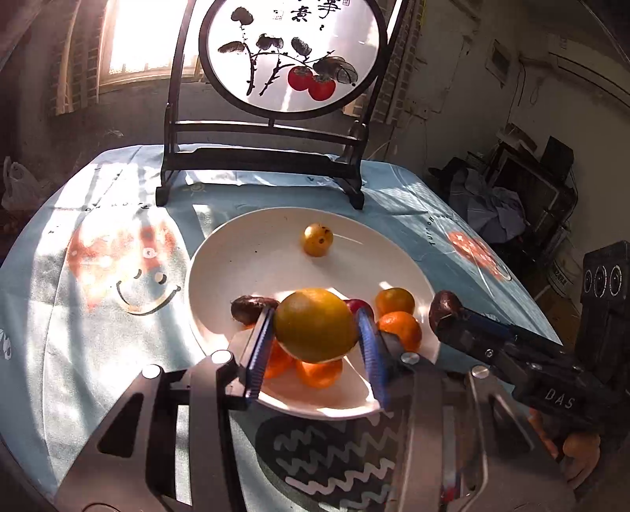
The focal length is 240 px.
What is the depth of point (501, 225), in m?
0.825
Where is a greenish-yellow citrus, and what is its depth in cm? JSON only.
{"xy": [316, 324], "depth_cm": 10.1}
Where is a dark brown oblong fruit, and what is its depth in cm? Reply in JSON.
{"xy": [252, 307], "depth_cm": 17.6}
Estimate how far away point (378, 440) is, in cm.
14.7
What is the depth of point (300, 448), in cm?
13.1
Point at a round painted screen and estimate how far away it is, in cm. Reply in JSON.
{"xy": [293, 55], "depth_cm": 29.0}
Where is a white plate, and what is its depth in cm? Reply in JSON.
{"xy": [220, 276], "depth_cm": 22.8}
